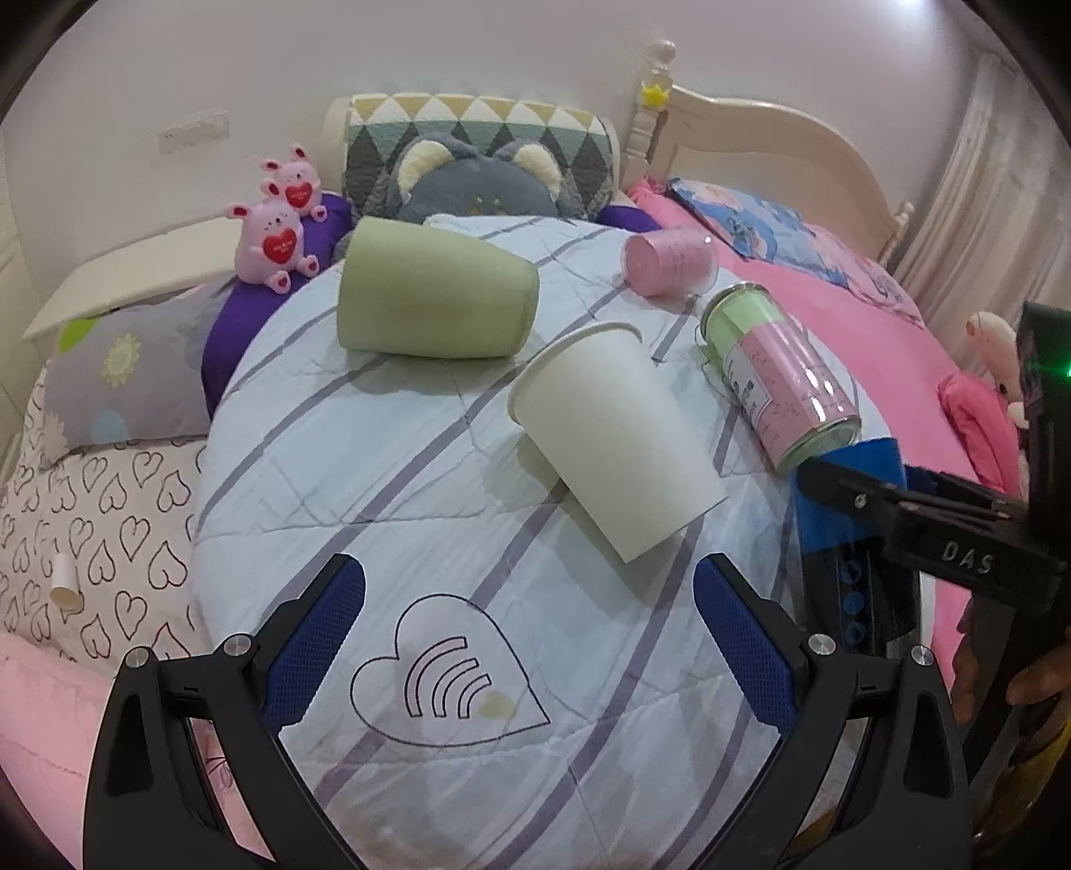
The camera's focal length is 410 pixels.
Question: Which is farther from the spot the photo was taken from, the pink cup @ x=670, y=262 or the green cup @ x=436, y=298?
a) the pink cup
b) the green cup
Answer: a

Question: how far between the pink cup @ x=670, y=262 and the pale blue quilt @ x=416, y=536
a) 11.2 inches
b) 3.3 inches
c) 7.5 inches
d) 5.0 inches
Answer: a

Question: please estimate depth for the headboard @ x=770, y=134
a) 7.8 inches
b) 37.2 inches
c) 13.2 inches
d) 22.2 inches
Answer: b

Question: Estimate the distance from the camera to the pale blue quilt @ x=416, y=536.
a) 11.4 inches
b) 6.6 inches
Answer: b

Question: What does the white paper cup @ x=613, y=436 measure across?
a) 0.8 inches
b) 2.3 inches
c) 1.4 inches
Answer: b

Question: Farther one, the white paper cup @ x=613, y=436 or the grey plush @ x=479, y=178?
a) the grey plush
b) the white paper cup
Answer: a

